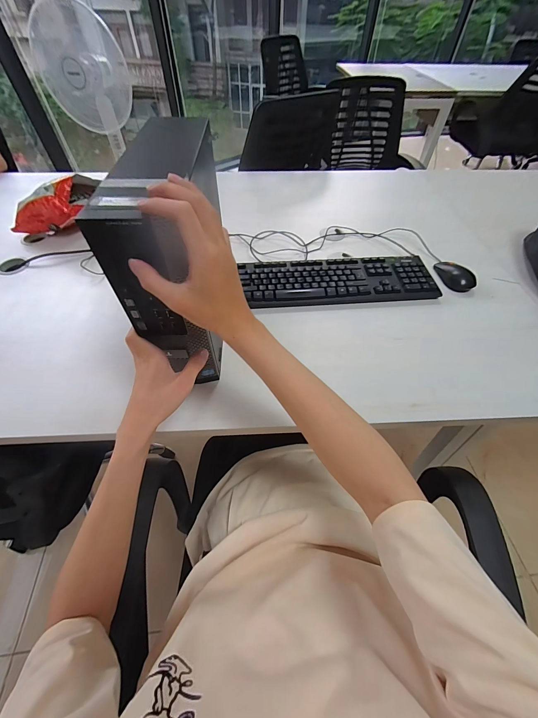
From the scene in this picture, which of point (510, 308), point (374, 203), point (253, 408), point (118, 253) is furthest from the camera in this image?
point (374, 203)

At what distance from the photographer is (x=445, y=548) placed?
0.24 m

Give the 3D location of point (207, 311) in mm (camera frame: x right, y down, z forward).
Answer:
(-64, -49, 294)

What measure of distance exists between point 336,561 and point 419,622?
0.521 feet

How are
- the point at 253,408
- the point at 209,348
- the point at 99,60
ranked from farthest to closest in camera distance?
the point at 99,60 > the point at 253,408 > the point at 209,348

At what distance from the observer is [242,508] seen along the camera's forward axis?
45.4cm

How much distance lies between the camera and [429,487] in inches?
21.60

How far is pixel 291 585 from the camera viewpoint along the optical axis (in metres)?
0.35

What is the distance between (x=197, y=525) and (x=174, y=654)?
0.31 m

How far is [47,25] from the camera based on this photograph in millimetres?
1245

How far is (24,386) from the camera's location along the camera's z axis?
504 mm

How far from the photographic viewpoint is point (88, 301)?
0.61 meters

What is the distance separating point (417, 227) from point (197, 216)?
861mm

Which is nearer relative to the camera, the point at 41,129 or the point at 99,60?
the point at 99,60

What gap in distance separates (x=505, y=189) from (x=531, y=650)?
1.41m

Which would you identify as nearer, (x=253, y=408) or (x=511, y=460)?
(x=253, y=408)

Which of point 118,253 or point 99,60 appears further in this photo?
point 99,60

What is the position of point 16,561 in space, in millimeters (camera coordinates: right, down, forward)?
(-967, 773, 1084)

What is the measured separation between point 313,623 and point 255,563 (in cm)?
8.8

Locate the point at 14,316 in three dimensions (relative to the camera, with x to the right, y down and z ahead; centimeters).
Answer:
(-50.9, -8.5, 56.7)

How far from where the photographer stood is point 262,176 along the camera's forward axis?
1.09 metres

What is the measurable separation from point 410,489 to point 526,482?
1.14 m

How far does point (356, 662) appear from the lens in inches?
10.56
